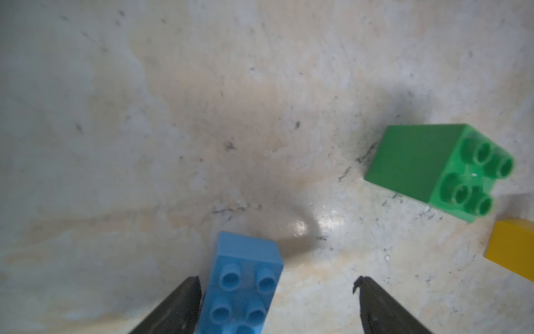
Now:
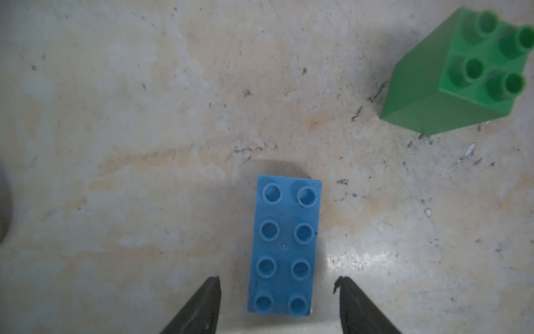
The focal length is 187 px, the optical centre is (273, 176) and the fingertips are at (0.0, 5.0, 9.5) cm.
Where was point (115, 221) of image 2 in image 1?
[58, 294]
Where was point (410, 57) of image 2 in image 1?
[404, 132]
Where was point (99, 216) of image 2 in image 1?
[32, 291]
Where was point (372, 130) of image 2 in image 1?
[356, 190]
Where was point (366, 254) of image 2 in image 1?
[333, 295]
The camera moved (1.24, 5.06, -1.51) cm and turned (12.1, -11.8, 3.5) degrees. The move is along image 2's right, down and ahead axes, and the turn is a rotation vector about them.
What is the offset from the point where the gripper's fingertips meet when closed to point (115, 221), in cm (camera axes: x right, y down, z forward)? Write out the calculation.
Same point in image 1: (58, 294)
Lens distortion: small
Without the rotation = (58, 294) rotated by (-12.1, 11.8, -3.5) degrees = (114, 339)
Parallax in y = 339 - 221 = 118 px
Pixels from centre = 339 - 176 = 163 px
Depth = (focal length × move down - pixels from centre × move ahead) / parallax = (187 × 5.06 - 163 × (-1.51)) / 118 = (946.22 - (-246.13)) / 118 = 1192.35 / 118 = 10.1 cm
Right of the camera = (x - centre x) × depth / focal length = (115 - 273) × 10.1 / 187 = -8.5 cm
Down from the camera = (y - centre y) × depth / focal length = (221 - 176) × 10.1 / 187 = 2.4 cm
From the fingertips = (right, down, depth) - fingertips = (-8.5, 2.4, 10.1) - (0.0, 5.0, 9.5) = (-8.5, -2.6, 0.6) cm
If I closed now, would that point be between the fingertips? no
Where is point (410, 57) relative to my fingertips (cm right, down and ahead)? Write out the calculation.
Same point in image 1: (404, 132)
Lens distortion: small
Without the rotation = (404, 132) rotated by (-12.1, 11.8, -3.5) degrees = (463, 158)
Parallax in y = 158 - 57 = 101 px
Pixels from centre = 158 - 176 = -18 px
Depth = (focal length × move down - pixels from centre × move ahead) / parallax = (187 × 5.06 - (-18) × (-1.51)) / 101 = (946.22 - 27.18) / 101 = 919.04 / 101 = 9.1 cm
Right of the camera ≈ 6.7 cm
Down from the camera ≈ -5.5 cm
From the fingertips = (right, down, depth) - fingertips = (6.7, -5.5, 9.1) - (0.0, 5.0, 9.5) = (6.7, -10.5, -0.4) cm
If I closed now, would that point be between the fingertips? no
